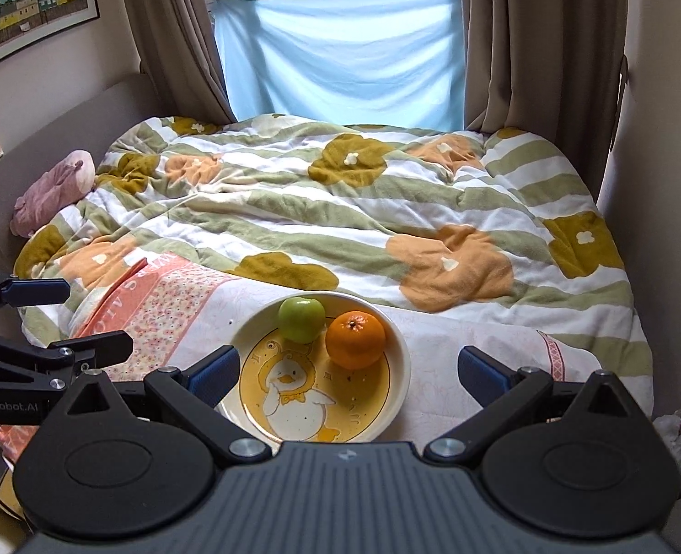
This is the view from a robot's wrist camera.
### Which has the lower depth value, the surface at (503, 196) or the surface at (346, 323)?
The surface at (346, 323), I think.

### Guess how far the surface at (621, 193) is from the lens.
About 89.4 centimeters.

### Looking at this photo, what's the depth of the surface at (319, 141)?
Roughly 110.6 centimeters from the viewpoint.

